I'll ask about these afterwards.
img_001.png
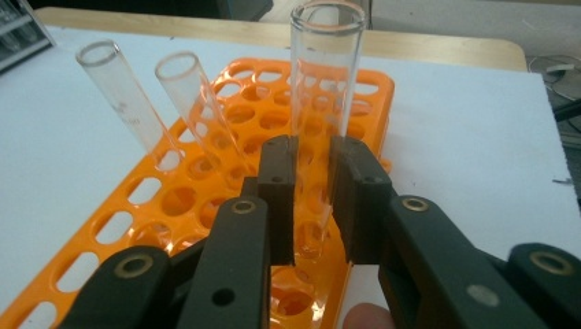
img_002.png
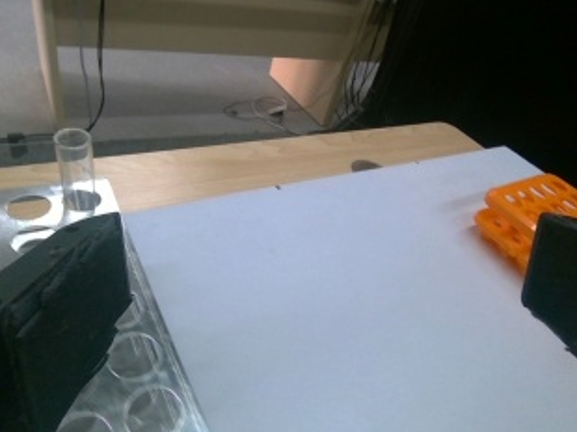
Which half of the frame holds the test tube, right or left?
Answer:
Left.
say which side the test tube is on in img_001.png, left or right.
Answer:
Left.
